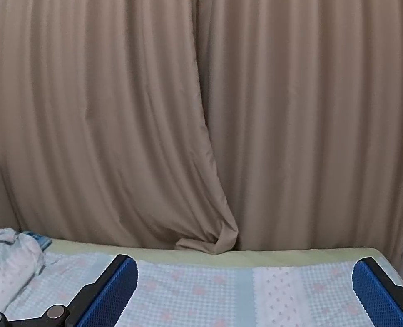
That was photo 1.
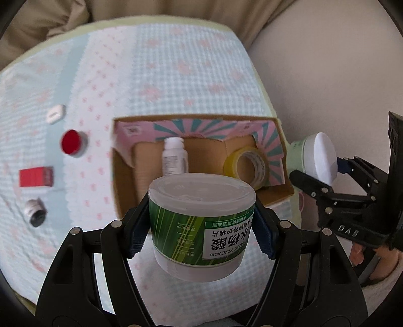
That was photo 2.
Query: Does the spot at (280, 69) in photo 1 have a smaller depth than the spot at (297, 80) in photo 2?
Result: Nope.
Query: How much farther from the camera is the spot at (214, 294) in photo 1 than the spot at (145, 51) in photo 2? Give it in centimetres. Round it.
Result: 43
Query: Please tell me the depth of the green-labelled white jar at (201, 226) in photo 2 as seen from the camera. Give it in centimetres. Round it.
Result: 7
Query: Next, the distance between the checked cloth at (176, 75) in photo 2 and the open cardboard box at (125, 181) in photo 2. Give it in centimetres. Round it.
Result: 28
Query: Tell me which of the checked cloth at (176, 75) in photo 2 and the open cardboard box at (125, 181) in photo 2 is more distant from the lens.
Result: checked cloth
